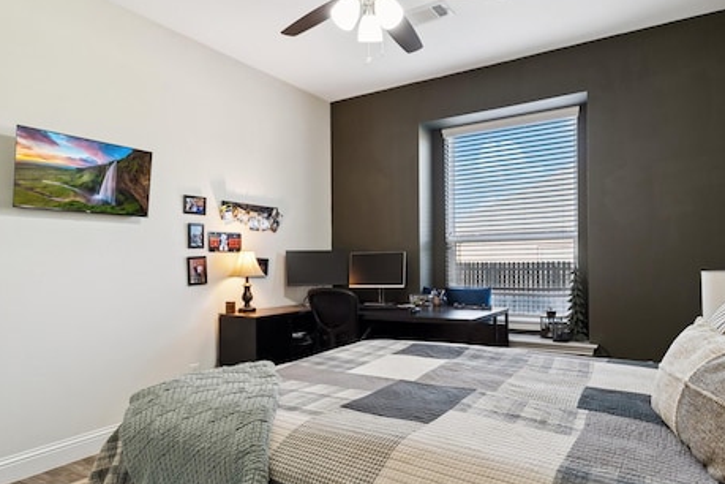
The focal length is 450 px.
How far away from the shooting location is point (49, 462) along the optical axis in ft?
8.74

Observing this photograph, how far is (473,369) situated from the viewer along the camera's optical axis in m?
1.73

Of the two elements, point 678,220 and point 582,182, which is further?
point 582,182

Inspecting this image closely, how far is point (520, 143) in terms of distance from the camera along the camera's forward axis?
13.0ft

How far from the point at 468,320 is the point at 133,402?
2210 millimetres

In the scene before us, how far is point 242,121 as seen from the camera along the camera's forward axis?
12.8 ft

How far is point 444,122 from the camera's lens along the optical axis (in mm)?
4202

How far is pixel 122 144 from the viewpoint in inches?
122

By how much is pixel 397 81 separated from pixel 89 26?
2.40 meters

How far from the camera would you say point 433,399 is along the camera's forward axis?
1.38 meters

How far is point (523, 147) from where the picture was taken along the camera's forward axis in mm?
3950

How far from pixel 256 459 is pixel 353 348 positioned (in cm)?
114

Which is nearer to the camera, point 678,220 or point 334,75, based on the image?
point 678,220

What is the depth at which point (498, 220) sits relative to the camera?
13.4 feet

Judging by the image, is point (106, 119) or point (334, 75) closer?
point (106, 119)

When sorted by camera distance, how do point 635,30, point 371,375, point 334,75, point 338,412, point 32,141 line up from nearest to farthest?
point 338,412 → point 371,375 → point 32,141 → point 635,30 → point 334,75

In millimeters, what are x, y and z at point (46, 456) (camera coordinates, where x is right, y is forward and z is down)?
(-1762, 2651, 1209)

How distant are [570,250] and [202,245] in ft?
9.87

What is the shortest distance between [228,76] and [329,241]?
184 centimetres

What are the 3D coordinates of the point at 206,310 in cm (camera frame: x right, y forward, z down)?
(-119, 356, 54)

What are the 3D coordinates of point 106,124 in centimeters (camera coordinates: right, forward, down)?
(-161, 302, -74)

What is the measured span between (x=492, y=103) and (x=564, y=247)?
140 centimetres

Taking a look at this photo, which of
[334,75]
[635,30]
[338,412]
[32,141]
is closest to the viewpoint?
[338,412]
